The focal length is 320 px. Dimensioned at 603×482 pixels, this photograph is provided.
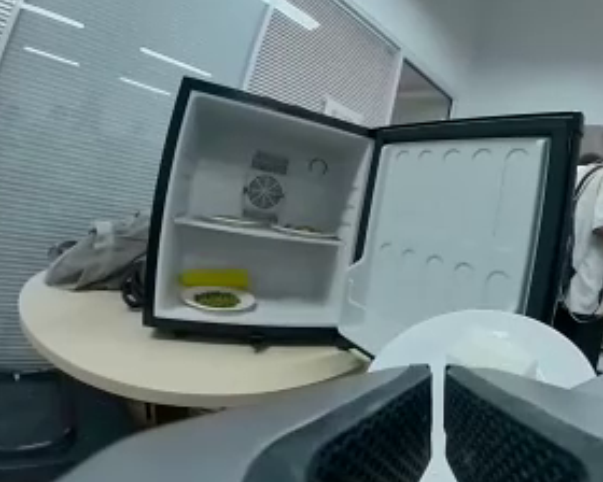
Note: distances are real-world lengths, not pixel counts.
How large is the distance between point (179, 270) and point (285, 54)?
1500 millimetres

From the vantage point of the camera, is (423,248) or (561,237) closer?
(561,237)

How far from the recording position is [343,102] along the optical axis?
211.0 cm

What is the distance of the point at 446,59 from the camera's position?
2574 mm

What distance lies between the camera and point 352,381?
0.333 ft

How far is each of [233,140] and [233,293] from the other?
36.2cm

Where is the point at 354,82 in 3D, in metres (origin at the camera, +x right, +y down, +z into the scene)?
(0.311, -1.105, 2.129)

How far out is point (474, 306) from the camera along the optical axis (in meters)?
0.417

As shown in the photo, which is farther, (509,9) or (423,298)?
(509,9)

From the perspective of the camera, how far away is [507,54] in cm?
240.5

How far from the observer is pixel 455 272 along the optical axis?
457 millimetres

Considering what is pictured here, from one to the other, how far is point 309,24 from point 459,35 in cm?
181.8

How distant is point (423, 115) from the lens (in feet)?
9.007

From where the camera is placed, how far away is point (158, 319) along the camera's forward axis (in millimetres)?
649

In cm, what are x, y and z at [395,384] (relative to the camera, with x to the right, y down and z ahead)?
(2.6, 4.5, 9.6)

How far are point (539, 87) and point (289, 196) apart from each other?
2.758 metres

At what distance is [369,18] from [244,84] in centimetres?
112.0

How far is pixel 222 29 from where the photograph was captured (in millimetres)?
1552

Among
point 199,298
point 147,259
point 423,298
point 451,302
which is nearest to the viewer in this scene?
point 451,302

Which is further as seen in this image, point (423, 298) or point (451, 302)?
point (423, 298)

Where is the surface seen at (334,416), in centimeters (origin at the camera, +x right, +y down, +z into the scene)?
(0.6, 4.5, 8.1)

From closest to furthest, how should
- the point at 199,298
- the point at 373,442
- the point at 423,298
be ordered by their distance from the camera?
the point at 373,442
the point at 423,298
the point at 199,298

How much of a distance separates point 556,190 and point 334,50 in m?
2.061
